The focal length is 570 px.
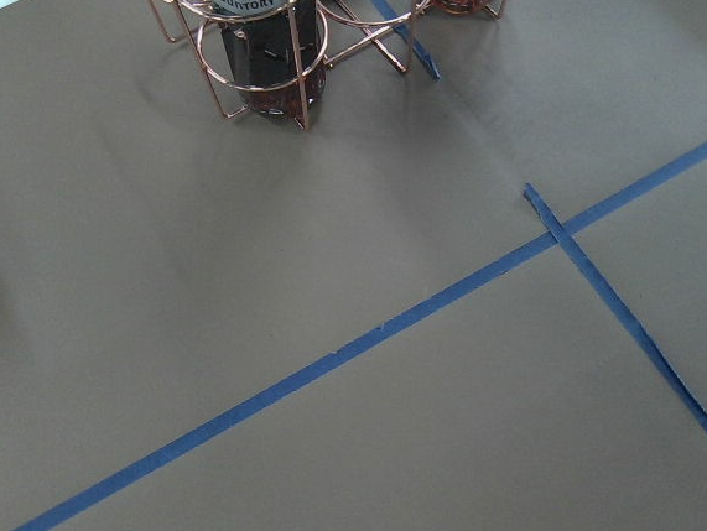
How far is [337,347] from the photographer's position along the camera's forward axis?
36.2 cm

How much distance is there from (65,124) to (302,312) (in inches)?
9.35

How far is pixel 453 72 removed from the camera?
43.4 centimetres

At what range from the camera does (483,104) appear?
1.385ft

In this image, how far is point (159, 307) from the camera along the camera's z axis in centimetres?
37.7

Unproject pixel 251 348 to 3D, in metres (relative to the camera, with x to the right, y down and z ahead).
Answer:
(-0.065, 0.053, 0.365)

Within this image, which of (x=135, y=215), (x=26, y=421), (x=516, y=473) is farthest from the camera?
(x=135, y=215)

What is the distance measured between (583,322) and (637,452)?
81 millimetres

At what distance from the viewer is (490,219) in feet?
1.276

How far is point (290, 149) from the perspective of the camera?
1.365ft

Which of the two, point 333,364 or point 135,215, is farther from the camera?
point 135,215

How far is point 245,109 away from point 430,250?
6.92 inches

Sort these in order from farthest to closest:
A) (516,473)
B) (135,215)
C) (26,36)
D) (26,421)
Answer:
(26,36)
(135,215)
(26,421)
(516,473)

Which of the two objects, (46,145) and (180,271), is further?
(46,145)

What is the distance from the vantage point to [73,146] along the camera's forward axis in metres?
0.425

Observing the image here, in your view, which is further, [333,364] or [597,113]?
[597,113]

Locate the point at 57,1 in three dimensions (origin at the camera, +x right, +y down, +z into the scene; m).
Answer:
(-0.246, -0.219, 0.478)

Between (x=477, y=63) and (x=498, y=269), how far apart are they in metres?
0.166

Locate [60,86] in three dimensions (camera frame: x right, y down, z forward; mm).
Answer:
(-227, -139, 446)

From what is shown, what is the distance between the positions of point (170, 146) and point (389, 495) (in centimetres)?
28.4

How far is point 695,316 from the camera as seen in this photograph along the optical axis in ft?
1.175

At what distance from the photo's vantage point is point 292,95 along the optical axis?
1.321ft

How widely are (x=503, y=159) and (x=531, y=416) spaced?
0.580ft
